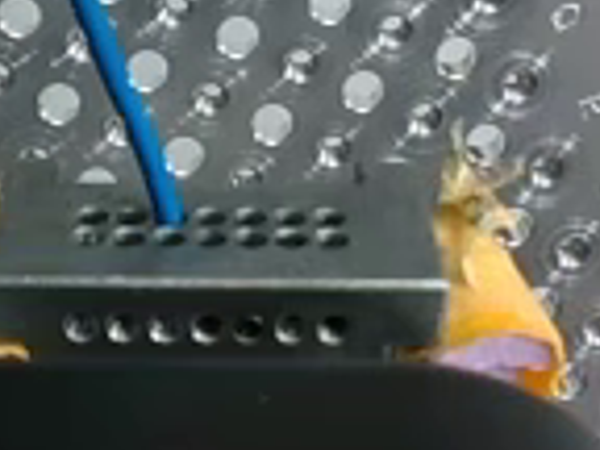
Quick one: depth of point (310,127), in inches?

10.3in

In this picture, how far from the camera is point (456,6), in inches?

9.9in

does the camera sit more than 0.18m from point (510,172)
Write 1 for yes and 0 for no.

1

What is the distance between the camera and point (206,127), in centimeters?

26.0cm

